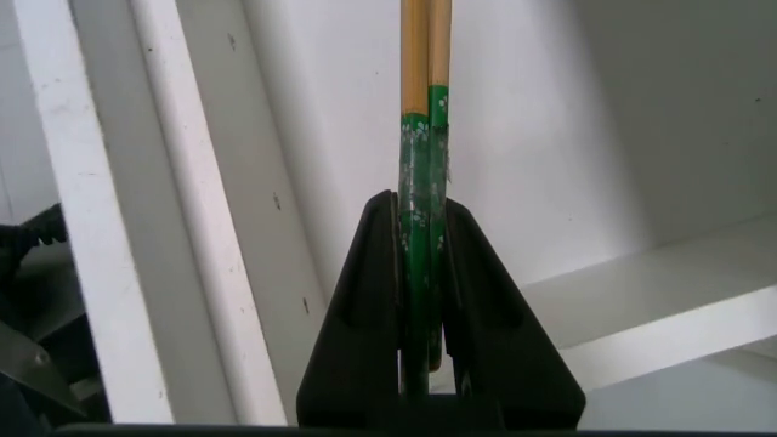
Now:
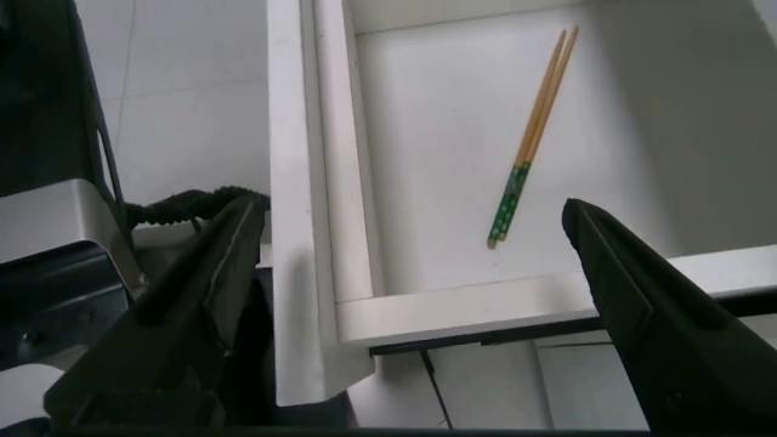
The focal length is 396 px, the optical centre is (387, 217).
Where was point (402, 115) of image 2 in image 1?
[313, 96]
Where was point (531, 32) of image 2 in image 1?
out of view
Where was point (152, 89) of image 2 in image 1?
[8, 44]
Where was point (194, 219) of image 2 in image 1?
hidden
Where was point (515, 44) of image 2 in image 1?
out of view
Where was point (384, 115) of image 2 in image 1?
[291, 98]
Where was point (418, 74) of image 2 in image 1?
[324, 35]
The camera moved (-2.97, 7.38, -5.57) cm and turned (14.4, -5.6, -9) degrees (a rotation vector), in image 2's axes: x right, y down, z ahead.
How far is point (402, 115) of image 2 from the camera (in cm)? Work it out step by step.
Match in image 1: (313, 96)
Lens distortion: small
With the camera's turn undone = (313, 96) rotated by (-14.4, 5.6, 9) degrees = (366, 193)
Shift in y = 193 - 115 = 78 px
Pixels from centre = 193 - 217 = -24 px
Depth = (focal length × move down - pixels from centre × move ahead) / shift = (396 × 7.38 - (-24) × (-5.57)) / 78 = (2922.48 - 133.68) / 78 = 2788.8 / 78 = 35.8 cm
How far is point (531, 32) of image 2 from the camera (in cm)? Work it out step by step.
Match in image 1: out of view, so can't triangulate
Depth by eye ≈ 36.8 cm
